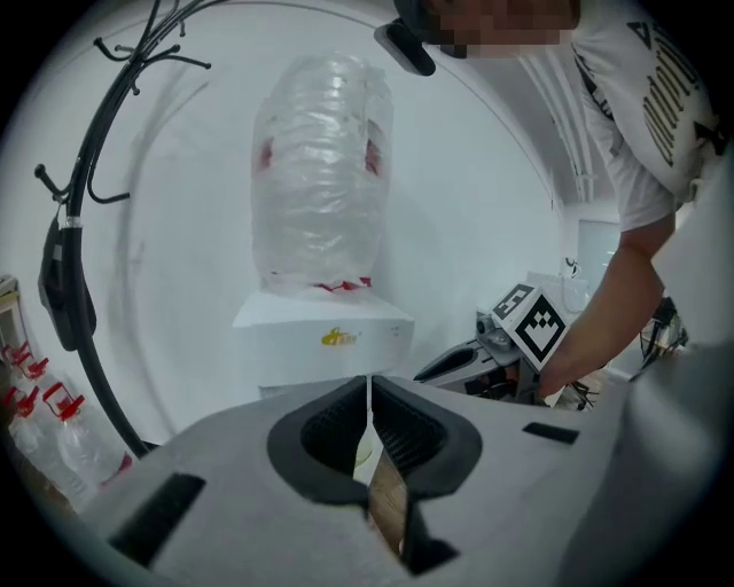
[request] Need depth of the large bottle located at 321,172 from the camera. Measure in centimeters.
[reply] 23.2 cm.
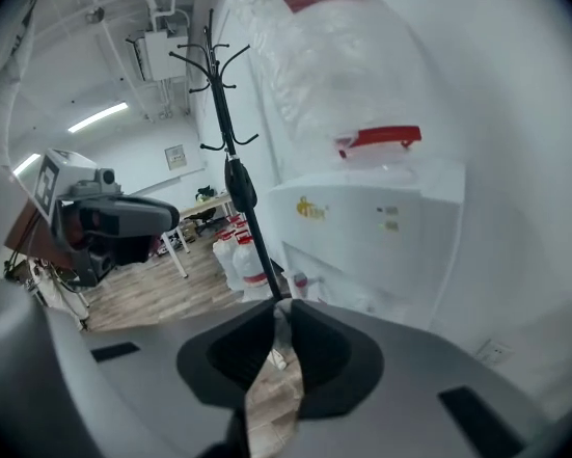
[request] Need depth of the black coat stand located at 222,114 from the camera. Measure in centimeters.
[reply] 57.6 cm.
